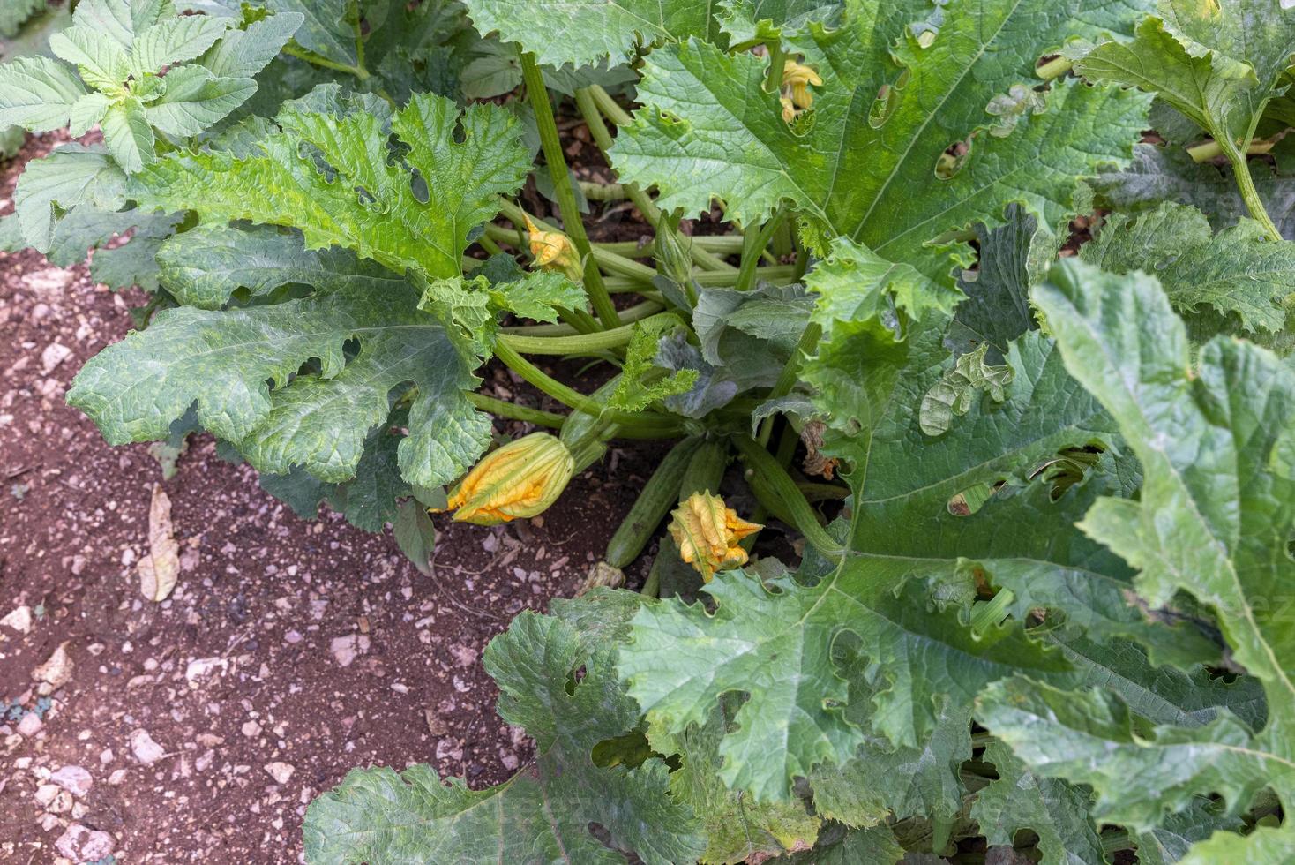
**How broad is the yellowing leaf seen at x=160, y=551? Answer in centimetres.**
roughly 2.6 centimetres

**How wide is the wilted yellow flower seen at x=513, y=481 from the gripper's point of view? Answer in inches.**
roughly 2.2 inches

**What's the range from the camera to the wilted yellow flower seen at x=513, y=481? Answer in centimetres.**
roughly 118.6 centimetres

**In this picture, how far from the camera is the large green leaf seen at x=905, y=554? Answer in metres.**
roughly 1.029 metres

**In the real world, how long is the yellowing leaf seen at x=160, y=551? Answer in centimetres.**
roughly 9.8 centimetres

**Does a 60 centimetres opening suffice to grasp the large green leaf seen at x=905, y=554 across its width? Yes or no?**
yes

